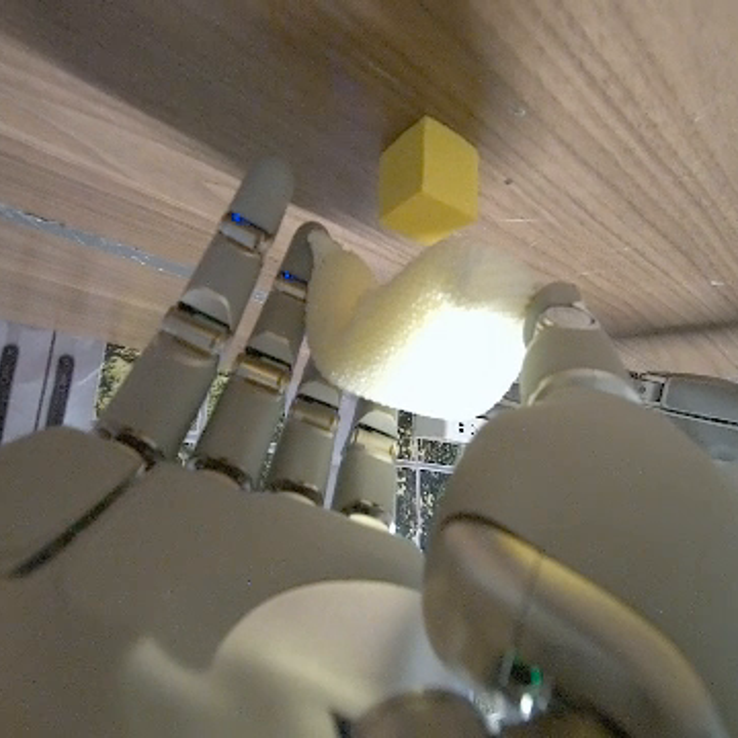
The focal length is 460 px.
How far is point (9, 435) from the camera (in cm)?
42.3
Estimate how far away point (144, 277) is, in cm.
29.8
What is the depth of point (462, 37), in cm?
11.9
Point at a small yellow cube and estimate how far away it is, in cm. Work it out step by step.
Pixel: (431, 173)
Endpoints: (380, 180), (478, 180)
Size in the image = 478 - 380 = 98 px
Actual size ≈ 3.3 cm
Depth = focal length * actual size / size in the image = 460 * 3.3 / 98 = 15.5 cm
